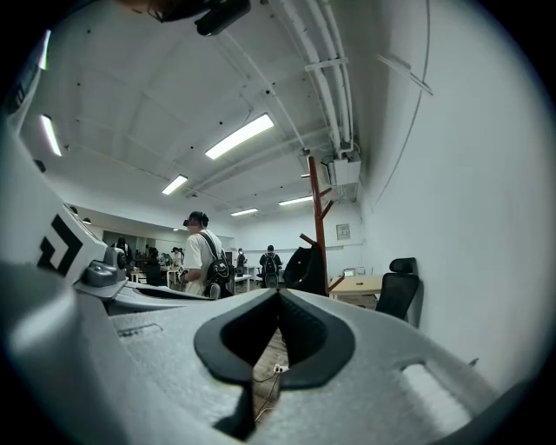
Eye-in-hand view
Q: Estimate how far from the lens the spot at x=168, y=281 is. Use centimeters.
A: 329.6
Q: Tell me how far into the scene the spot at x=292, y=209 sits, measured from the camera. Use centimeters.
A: 517.8
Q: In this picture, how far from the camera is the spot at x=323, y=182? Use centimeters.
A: 359.3
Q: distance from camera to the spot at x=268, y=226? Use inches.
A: 208.2
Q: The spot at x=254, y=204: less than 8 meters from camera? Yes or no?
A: yes
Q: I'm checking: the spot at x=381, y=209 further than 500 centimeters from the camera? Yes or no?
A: no
